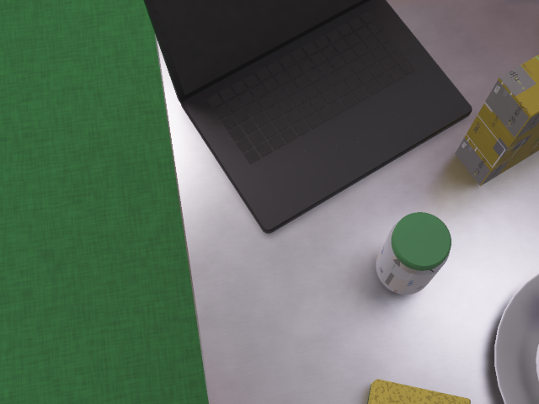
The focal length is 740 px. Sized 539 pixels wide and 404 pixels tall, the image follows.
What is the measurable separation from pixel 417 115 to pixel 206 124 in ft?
0.913

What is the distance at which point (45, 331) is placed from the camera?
1671mm

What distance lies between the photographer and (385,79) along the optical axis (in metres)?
1.000

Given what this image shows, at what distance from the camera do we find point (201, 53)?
942mm

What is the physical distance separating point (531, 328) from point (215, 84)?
0.507 m

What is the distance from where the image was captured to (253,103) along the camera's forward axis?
3.235 ft

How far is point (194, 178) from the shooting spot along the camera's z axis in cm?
96.3

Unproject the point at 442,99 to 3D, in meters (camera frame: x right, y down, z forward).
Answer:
(0.231, -0.137, 0.991)

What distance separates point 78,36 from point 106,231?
549mm

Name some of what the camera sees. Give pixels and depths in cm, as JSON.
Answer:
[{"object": "laptop", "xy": [301, 93], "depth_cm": 99.3}]

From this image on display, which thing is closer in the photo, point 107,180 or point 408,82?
point 408,82

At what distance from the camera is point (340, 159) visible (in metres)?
0.960

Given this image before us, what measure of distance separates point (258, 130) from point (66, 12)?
3.918ft

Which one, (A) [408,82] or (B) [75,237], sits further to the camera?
(B) [75,237]

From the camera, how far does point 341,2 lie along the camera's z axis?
3.329ft

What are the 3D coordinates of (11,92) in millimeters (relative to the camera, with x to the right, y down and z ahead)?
(-654, -279, 1882)

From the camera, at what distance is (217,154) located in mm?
961

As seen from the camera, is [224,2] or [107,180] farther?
[107,180]
